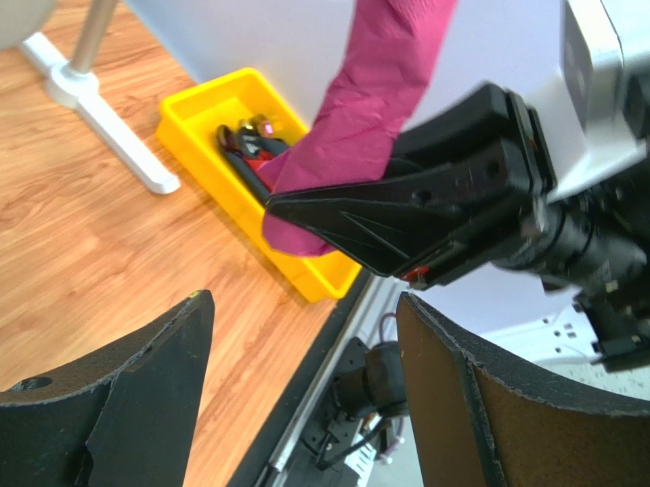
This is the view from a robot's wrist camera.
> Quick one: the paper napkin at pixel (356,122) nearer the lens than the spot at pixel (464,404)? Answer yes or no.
no
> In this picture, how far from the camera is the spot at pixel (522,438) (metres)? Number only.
0.064
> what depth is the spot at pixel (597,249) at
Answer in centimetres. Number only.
23.6
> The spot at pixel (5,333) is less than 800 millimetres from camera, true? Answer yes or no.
yes
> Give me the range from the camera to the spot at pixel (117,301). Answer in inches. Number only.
18.8
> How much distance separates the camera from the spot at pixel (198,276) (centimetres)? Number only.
56.3
